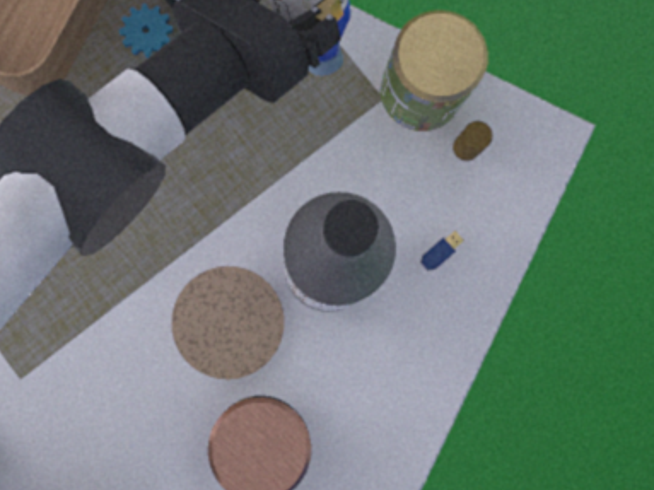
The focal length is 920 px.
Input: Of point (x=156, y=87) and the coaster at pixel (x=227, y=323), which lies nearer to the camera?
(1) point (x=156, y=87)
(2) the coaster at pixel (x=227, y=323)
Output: (1)
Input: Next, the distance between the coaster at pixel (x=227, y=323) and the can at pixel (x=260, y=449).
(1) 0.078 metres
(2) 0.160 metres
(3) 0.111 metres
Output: (3)
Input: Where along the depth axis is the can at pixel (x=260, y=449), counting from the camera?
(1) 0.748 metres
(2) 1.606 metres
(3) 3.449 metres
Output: (1)
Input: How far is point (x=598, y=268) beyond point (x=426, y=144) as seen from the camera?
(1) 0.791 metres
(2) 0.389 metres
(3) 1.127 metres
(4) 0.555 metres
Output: (1)
